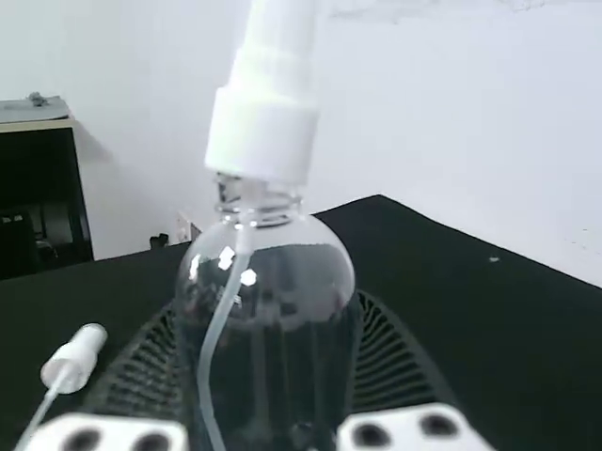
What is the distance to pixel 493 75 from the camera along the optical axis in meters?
0.416

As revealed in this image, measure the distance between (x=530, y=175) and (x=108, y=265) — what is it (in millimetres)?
386

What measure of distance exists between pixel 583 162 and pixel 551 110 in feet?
0.176

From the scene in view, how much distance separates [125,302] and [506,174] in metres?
0.370

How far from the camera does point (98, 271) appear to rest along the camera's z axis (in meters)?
0.323

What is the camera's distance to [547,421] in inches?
8.64

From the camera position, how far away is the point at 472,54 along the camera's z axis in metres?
0.425

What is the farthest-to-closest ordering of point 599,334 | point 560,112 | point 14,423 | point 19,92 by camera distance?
point 19,92 > point 560,112 > point 599,334 > point 14,423

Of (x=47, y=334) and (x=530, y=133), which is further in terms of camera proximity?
(x=530, y=133)

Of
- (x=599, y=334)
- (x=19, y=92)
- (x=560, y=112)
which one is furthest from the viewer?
(x=19, y=92)

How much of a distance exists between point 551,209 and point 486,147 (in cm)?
8.6

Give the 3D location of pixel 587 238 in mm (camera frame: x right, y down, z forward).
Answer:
(263, 15, 386)

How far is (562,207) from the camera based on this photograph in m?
0.396

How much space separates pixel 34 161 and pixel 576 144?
5.373 ft

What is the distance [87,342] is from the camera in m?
0.242

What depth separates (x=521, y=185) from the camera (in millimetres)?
421

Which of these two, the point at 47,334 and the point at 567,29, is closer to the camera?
the point at 47,334

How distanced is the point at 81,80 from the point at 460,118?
138.5 cm

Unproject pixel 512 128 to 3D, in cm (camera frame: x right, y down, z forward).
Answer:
(21.0, -9.1, 41.6)

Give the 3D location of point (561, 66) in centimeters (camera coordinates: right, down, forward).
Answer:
(22.9, -13.4, 36.9)

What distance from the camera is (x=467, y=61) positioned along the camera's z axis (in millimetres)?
431

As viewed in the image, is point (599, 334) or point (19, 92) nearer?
point (599, 334)

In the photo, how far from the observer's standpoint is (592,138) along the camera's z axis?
1.196 feet
